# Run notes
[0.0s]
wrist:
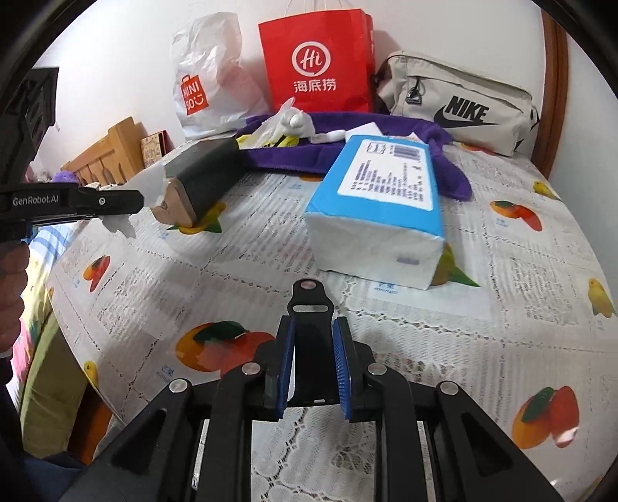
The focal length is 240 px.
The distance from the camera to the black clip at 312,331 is 0.12m.
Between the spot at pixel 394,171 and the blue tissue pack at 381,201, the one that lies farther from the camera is the spot at pixel 394,171.
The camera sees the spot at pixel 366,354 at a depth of 0.09m.
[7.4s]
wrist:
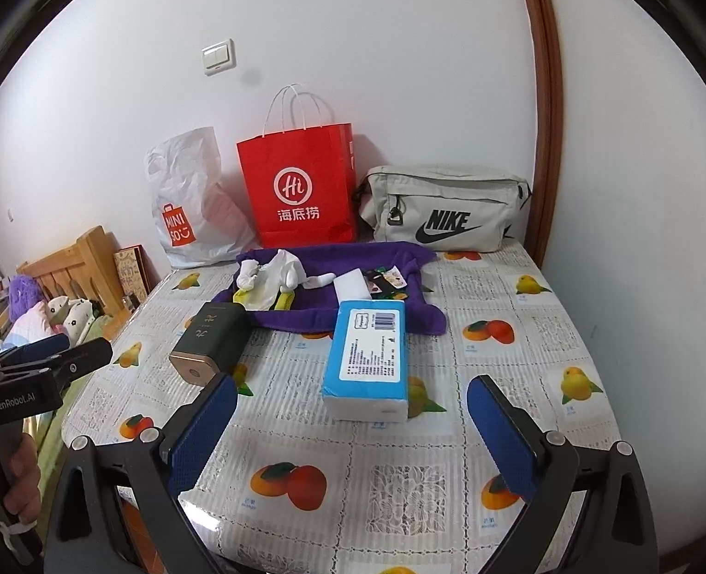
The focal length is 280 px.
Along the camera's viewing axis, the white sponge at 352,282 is 0.46m out.
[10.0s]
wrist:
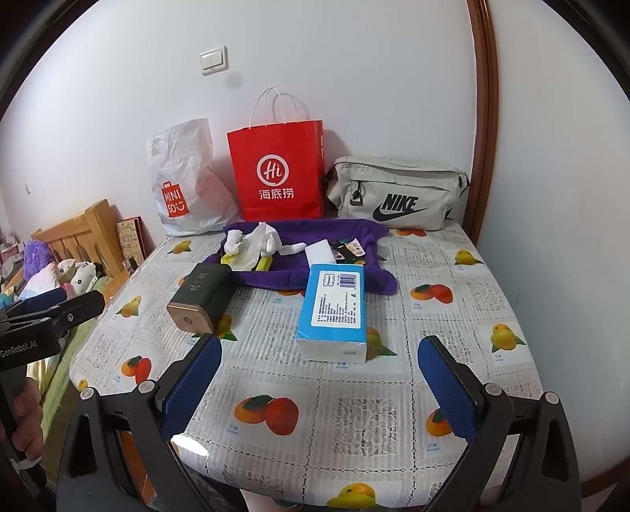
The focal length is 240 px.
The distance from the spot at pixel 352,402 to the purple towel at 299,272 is 0.24m.
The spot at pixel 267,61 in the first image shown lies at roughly 0.39m from the camera.
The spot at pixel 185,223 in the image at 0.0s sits 0.24m from the camera.
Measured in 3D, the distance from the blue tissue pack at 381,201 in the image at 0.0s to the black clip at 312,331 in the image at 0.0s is 0.09m.
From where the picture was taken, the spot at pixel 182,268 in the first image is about 0.20m away.
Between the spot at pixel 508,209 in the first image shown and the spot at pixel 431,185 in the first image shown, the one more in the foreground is the spot at pixel 431,185 in the first image shown.
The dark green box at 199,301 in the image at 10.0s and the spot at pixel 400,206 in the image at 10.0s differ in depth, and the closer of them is the dark green box at 199,301 in the image at 10.0s.
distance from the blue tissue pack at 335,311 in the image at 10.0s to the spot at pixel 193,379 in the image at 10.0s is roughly 0.25m
